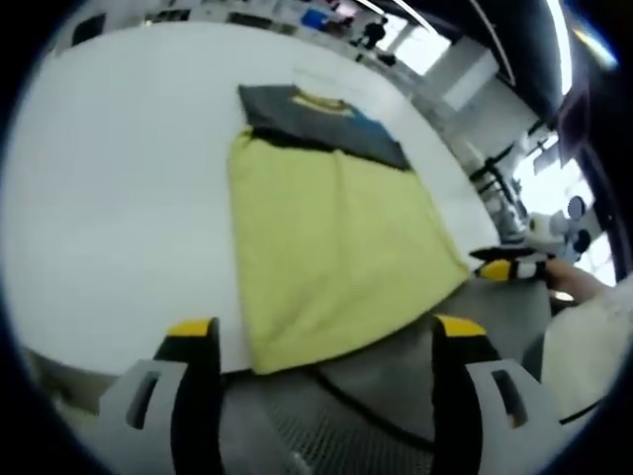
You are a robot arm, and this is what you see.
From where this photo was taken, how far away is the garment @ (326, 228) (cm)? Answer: It's roughly 21.5 centimetres from the lens.
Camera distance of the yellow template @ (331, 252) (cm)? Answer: It's about 20.2 centimetres away.
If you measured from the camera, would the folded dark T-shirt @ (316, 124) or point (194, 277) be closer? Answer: Should be point (194, 277).
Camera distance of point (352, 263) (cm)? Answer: Point (352, 263) sits about 20.9 centimetres away.
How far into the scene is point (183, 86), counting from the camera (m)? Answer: It's roughly 0.215 metres from the lens.
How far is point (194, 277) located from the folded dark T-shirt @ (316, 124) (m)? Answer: Around 0.272 metres.
